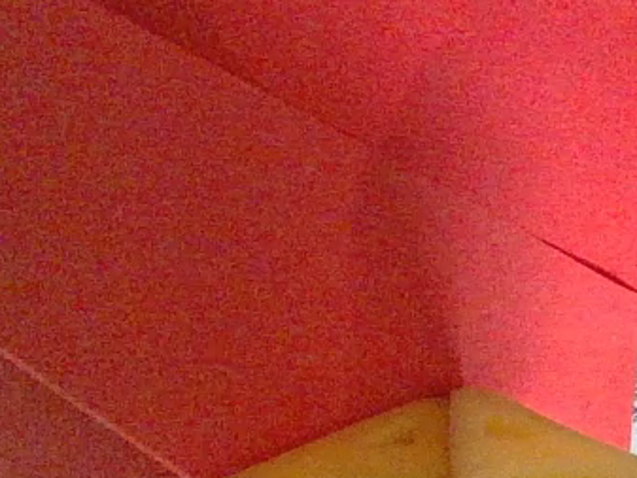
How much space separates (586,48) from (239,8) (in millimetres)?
39

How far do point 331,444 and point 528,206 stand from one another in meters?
0.03

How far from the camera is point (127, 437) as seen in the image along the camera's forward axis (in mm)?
72

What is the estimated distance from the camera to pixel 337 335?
7.8 cm

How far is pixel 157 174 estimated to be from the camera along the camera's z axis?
6.3 cm

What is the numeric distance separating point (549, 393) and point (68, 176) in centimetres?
6.7

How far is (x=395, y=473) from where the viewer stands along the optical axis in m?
0.07

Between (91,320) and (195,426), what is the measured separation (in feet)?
0.05

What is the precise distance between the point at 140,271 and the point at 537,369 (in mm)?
54

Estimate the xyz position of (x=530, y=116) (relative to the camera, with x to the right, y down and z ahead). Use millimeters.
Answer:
(23, -13, 77)

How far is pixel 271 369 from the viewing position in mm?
76

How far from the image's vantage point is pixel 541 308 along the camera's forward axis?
0.294 ft

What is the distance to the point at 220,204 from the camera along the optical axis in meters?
0.07

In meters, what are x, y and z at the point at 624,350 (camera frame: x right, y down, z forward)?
(0.043, 0.016, 0.101)

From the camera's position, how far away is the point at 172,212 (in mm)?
65

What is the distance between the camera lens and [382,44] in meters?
0.07

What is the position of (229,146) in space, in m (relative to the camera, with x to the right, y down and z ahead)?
(-0.007, -0.008, 0.065)
